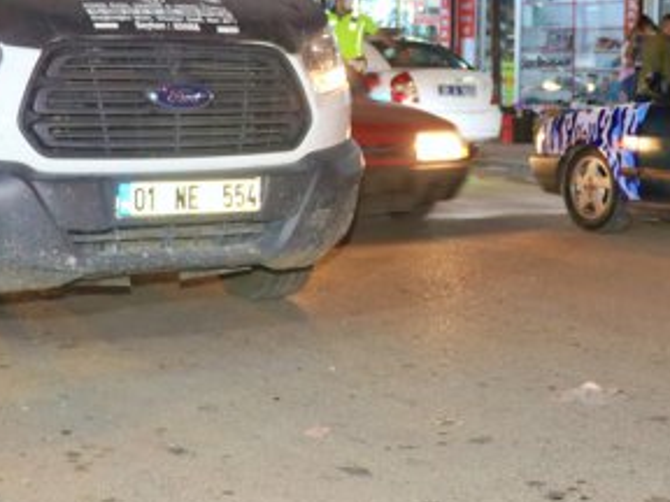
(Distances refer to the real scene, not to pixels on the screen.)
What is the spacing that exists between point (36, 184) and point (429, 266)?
3.37 metres

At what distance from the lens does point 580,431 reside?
446cm

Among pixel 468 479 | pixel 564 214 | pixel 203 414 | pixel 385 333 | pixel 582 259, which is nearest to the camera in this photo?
pixel 468 479

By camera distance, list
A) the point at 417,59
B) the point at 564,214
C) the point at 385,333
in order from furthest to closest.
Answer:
the point at 417,59, the point at 564,214, the point at 385,333

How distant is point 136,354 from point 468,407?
156 cm

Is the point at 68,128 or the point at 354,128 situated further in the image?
the point at 354,128

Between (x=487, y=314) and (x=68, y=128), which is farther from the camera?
(x=487, y=314)

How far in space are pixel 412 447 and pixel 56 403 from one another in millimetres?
1375

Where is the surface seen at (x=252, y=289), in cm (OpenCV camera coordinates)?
(-41, 19, 656)

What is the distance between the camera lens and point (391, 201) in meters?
8.32

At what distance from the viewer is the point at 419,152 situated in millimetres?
8311

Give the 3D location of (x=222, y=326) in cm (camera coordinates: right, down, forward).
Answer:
(-51, 34, 607)

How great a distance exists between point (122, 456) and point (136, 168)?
117 centimetres

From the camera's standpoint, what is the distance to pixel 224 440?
173 inches

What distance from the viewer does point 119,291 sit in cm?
674

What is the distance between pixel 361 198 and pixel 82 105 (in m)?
3.47

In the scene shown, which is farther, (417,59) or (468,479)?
(417,59)

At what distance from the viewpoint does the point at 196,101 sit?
4983 millimetres

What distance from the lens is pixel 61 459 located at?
4220mm

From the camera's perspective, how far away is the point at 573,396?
4877mm

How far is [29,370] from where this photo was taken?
532 centimetres

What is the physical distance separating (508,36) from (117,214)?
1621 centimetres

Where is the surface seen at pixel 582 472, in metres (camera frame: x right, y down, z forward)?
(0.77, 0.69, 4.03)
